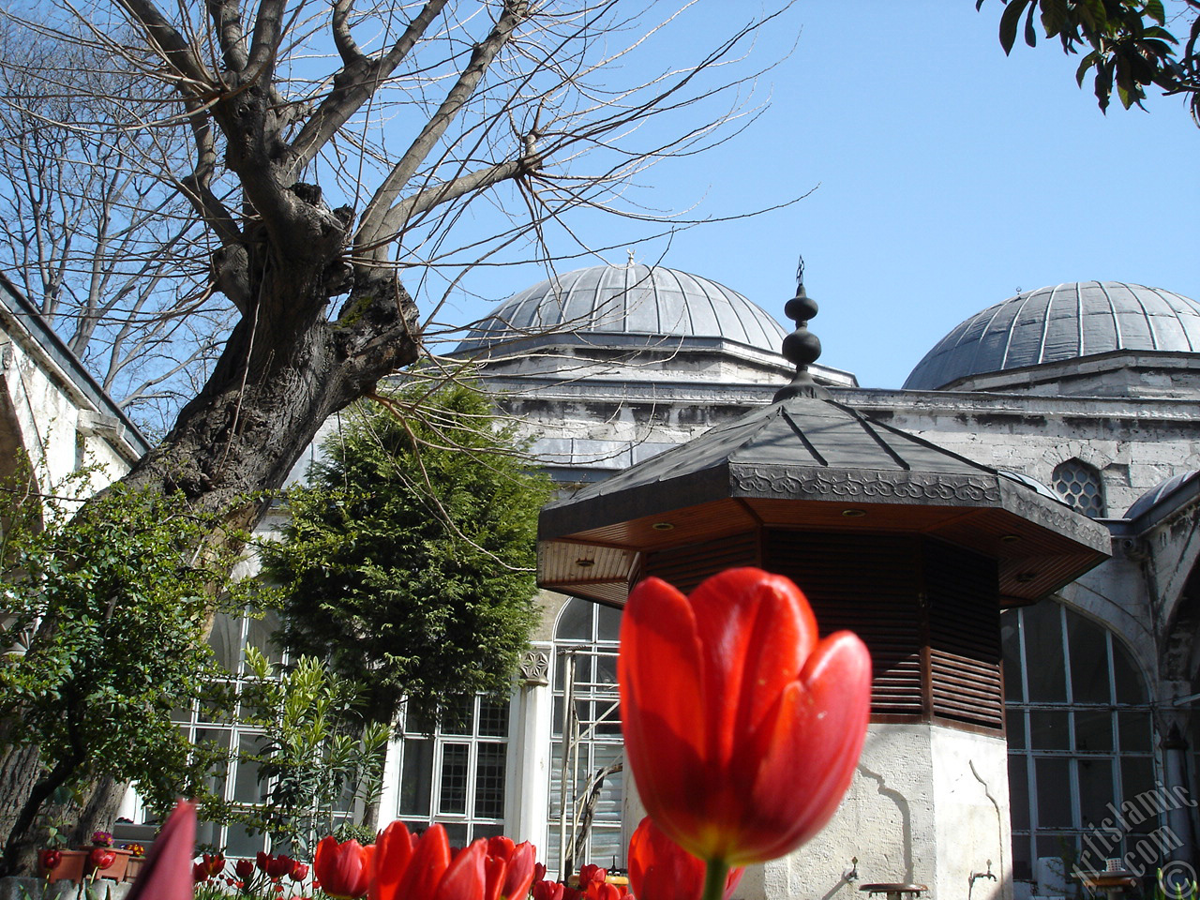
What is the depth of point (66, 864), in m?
4.188
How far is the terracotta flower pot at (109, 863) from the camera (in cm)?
585.2
